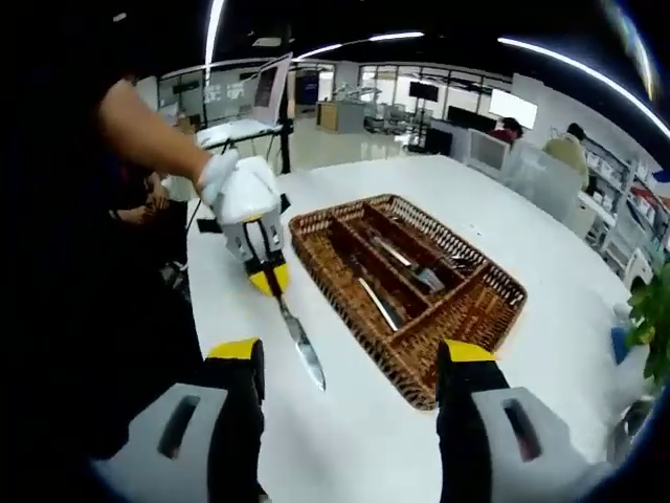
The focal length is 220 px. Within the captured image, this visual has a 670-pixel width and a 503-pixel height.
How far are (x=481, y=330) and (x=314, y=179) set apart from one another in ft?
1.86

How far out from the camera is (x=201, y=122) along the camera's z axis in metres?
4.50

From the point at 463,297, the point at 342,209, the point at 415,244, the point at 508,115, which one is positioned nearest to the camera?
the point at 463,297

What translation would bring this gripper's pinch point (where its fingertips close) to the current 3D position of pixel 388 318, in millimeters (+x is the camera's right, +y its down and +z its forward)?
(43, 44, 153)

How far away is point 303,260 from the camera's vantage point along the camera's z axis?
1.125 ft

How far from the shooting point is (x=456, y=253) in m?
0.38

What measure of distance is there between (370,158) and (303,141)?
1561mm

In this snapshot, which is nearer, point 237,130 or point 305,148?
point 237,130

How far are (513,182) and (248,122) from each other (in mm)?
1267

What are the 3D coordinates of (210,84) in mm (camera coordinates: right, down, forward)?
(-3814, -4424, 4022)

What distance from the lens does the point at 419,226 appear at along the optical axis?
1.460 ft

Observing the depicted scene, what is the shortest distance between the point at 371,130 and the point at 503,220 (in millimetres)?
5424

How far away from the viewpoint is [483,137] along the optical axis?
163.0 centimetres

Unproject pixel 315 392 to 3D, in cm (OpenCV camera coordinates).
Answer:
(-3.6, 16.5, 20.3)

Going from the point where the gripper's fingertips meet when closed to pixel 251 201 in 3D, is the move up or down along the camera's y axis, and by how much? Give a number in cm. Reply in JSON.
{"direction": "up", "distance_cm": 9.6}

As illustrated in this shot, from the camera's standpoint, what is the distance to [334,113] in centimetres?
450.1

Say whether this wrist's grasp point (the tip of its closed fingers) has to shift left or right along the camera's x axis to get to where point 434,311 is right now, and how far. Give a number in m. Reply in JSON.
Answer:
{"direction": "right", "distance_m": 0.099}

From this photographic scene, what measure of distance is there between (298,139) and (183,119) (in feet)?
12.06

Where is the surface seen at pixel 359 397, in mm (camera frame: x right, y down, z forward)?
(13, 170, 201)

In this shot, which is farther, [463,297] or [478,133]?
[478,133]

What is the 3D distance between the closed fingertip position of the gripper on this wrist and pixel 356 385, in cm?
13.6

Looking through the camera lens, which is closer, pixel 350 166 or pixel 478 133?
pixel 350 166

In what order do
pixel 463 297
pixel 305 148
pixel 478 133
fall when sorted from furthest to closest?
1. pixel 305 148
2. pixel 478 133
3. pixel 463 297

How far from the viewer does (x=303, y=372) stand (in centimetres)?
22.1

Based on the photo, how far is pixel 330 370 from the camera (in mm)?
226

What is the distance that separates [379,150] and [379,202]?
388.7 centimetres

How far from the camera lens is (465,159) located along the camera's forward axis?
1952 millimetres
